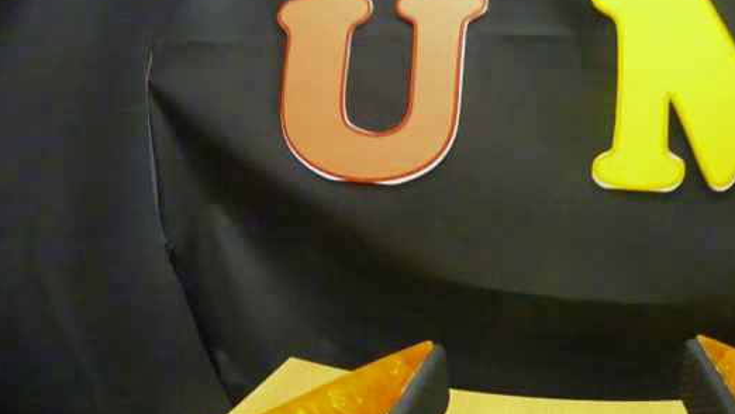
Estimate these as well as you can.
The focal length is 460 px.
Tell me the distance from the camera to pixel (518,266). Answer: about 47.0 cm
how far away is pixel (670,130) from the camera in this shot Answer: about 35.4 cm
Report the depth value at pixel (455,249). Answer: about 49.9 cm
Compute the depth of pixel (583,14) in camera coordinates. Answer: about 36.8 cm
What's the distance to pixel (576,296) from the camera position? Answer: about 45.0 cm
